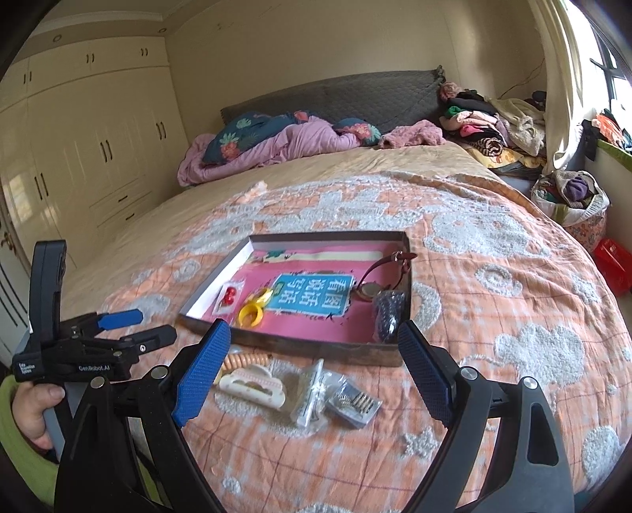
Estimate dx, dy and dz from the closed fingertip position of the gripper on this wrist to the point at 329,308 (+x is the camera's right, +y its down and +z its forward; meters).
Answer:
(0.019, 0.029, 0.187)

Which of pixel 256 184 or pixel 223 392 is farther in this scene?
pixel 256 184

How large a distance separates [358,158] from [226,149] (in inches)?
34.68

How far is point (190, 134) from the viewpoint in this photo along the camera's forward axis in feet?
7.99

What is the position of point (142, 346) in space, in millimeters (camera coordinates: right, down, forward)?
(-132, 67, 143)

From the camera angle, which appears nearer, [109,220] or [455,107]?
[455,107]

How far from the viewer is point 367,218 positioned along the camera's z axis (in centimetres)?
53.3

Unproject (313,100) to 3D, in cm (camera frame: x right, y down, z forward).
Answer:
(-0.5, -139.6, 181.3)

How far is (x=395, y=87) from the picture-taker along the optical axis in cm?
154.8

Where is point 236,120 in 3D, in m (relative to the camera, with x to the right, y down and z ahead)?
(-0.553, -0.994, 1.474)

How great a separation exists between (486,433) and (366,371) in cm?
14.6

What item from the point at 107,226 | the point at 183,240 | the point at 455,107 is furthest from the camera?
the point at 107,226

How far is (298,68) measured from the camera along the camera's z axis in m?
1.79

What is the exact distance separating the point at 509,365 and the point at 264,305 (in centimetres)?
32.0

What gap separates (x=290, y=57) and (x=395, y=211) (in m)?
2.24

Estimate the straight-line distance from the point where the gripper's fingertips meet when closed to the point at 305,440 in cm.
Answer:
14.1

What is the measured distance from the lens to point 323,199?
2.234 ft

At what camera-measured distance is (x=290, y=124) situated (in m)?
1.49

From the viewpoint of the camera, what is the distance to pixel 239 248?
446 millimetres

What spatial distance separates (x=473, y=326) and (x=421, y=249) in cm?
18.5

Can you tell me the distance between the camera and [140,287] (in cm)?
46.5

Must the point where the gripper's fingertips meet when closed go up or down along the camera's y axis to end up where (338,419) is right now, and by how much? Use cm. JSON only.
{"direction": "down", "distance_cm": 11.5}

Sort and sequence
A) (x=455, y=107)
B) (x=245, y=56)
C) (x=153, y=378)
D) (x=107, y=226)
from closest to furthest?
(x=153, y=378) → (x=455, y=107) → (x=107, y=226) → (x=245, y=56)

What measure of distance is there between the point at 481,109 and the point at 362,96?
988mm

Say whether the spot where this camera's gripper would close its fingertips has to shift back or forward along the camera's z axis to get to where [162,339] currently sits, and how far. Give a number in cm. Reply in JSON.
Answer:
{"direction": "forward", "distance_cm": 3.5}

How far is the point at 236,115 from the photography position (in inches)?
81.18

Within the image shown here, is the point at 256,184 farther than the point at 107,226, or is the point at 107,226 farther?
the point at 107,226
